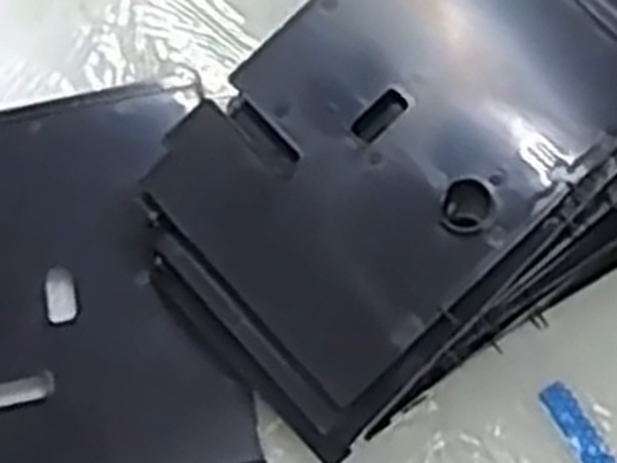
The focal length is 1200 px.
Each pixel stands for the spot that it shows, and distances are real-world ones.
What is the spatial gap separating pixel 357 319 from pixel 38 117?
0.625 feet

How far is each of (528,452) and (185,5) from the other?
25.2 centimetres

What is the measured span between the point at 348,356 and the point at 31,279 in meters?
0.15

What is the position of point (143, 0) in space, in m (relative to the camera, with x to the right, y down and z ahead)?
(-0.076, -0.107, 0.556)

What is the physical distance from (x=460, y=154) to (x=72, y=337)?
0.18 metres

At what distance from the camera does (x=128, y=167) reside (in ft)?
1.70

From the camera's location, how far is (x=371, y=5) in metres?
0.46

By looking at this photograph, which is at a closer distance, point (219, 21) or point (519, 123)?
point (519, 123)

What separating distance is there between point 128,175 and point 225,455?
0.409 feet

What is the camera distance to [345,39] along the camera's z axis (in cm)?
45.6

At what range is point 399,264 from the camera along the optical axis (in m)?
0.43

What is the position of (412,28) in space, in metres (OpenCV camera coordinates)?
(0.039, -0.077, 0.452)

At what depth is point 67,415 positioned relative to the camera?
0.49 m

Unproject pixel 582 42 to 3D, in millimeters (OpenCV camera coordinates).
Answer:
(102, -70, 439)

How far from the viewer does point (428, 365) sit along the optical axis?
17.19 inches

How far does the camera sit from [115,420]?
492 mm

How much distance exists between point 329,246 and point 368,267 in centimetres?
1.7

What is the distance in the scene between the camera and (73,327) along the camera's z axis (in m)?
0.50

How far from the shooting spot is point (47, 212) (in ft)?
1.68
